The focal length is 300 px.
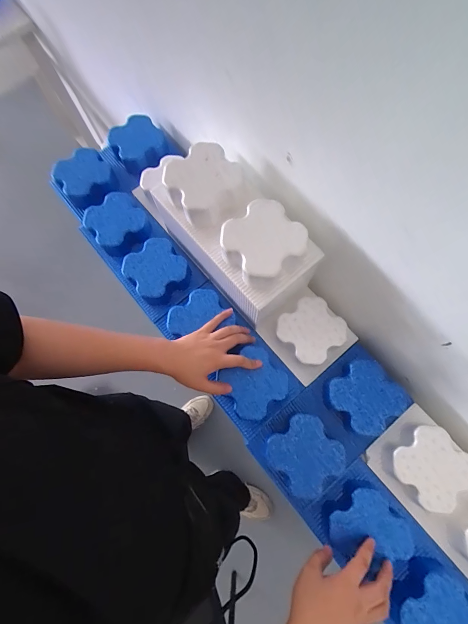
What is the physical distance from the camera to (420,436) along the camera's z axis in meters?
0.515

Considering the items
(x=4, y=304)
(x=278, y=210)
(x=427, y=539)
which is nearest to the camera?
(x=4, y=304)

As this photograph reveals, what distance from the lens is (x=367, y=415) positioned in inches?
20.70

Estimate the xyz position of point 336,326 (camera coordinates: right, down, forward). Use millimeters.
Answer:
(194, 28, 565)

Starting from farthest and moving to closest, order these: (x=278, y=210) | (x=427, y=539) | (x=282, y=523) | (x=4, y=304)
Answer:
(x=282, y=523) → (x=427, y=539) → (x=278, y=210) → (x=4, y=304)

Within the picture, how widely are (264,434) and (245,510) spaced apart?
919 millimetres

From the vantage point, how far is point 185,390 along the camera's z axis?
4.572 ft

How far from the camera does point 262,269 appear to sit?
44.9 cm

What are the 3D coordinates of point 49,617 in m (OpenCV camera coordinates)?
(-0.237, 0.394, 0.386)

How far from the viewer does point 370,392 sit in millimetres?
537

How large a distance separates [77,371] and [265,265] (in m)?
0.338

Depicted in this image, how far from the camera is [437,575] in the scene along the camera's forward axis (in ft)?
1.516

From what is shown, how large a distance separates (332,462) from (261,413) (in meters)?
0.143

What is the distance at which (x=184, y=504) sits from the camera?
492mm

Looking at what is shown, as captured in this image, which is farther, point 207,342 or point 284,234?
point 207,342

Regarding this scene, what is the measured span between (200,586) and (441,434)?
0.453m

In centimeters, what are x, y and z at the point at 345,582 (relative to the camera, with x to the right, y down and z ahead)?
(15.6, 37.7, 41.7)

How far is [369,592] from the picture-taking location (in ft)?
1.360

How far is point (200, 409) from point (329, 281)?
100.8 cm

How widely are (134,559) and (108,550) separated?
39 mm

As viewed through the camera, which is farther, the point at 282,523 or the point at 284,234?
the point at 282,523

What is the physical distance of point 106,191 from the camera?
26.69 inches

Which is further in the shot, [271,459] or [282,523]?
[282,523]
